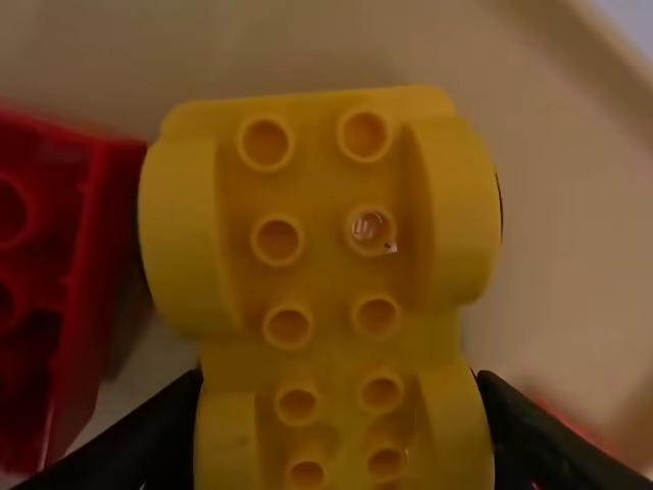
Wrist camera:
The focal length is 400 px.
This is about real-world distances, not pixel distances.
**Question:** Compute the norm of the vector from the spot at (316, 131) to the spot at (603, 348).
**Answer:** roughly 0.10 m

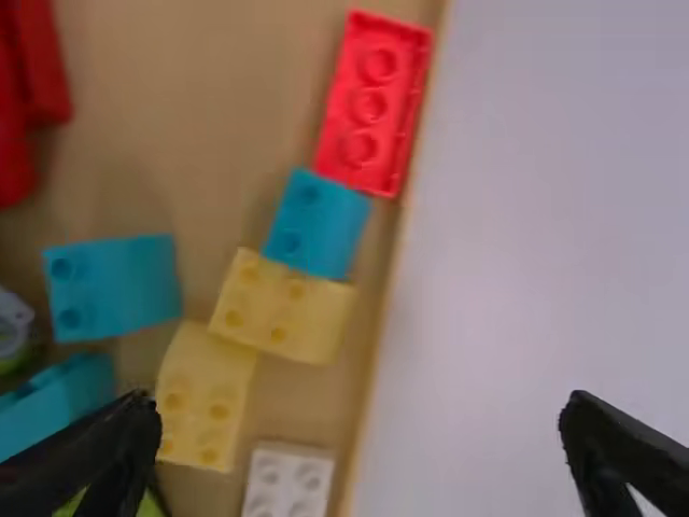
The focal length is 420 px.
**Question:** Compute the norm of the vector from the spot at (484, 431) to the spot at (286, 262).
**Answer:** roughly 0.11 m

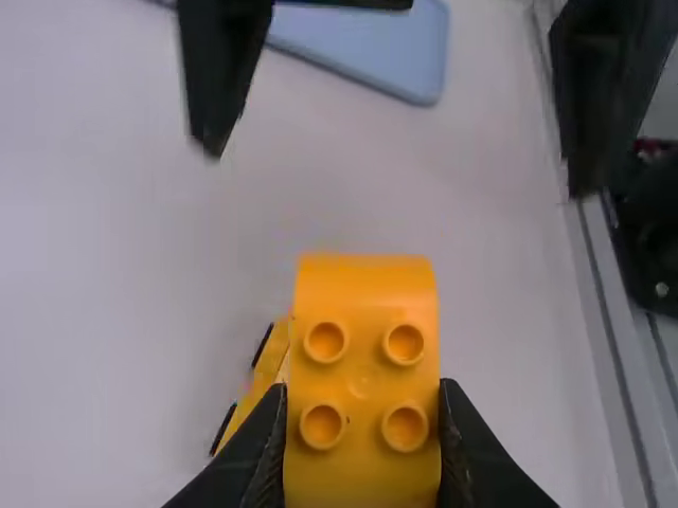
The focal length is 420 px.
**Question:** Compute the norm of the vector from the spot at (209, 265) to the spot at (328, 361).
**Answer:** roughly 0.20 m

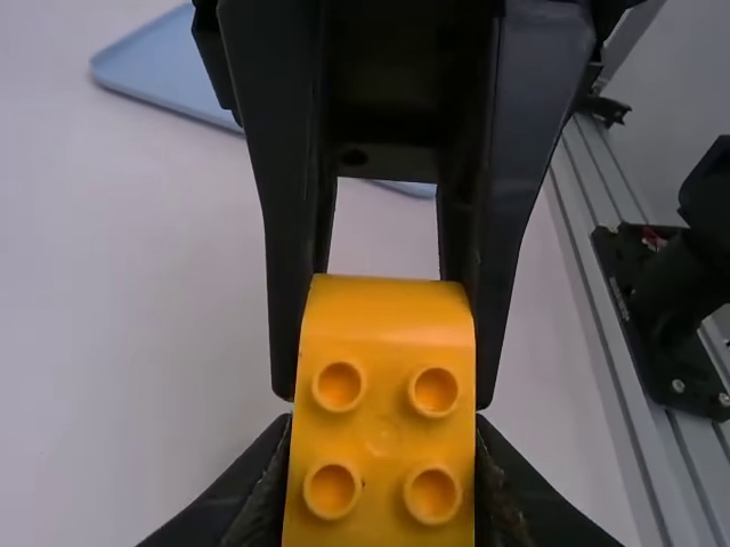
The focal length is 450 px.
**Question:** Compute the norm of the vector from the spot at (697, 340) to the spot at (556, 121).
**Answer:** roughly 0.41 m

